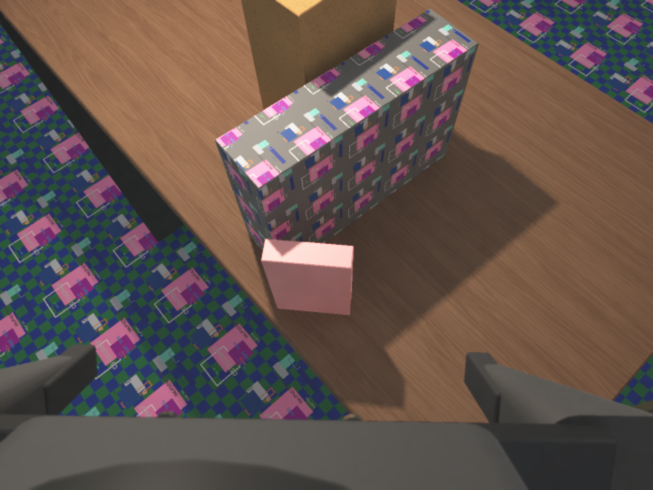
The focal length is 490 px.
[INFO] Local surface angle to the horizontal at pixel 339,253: 0 degrees
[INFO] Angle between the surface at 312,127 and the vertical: 90 degrees
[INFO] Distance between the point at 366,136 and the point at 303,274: 14 cm
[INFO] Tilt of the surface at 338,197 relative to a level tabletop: 90 degrees
